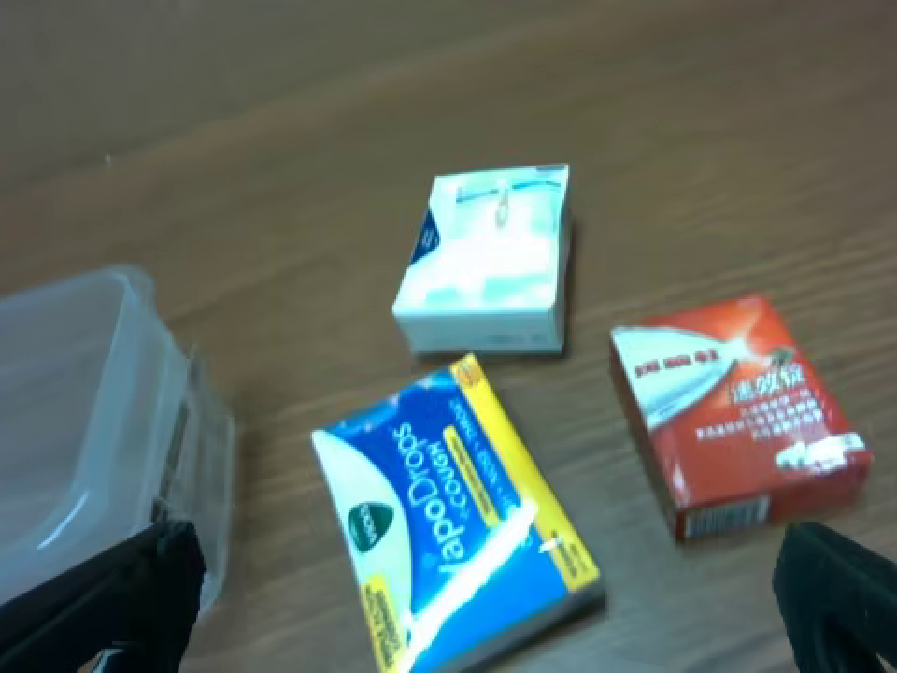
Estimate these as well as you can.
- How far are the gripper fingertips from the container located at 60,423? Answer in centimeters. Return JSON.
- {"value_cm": 30.6}
